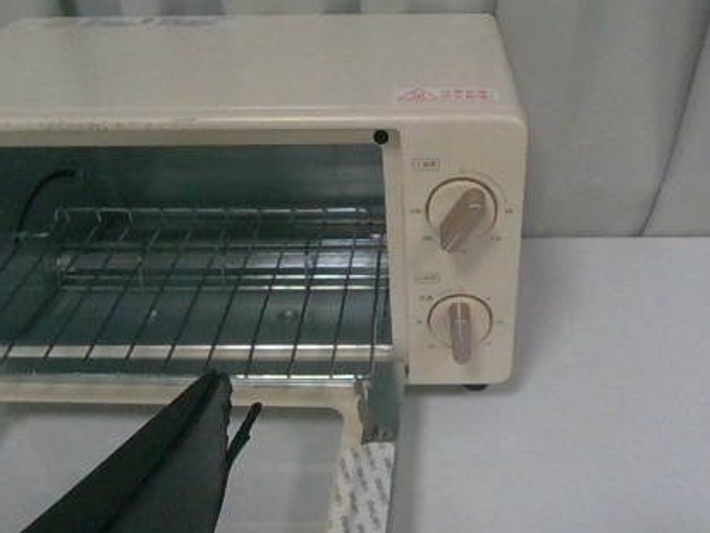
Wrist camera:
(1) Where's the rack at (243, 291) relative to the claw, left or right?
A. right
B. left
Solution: B.
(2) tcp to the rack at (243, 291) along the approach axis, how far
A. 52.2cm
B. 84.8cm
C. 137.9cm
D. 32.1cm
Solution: D.
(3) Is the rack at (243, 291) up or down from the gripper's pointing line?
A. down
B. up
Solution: A.
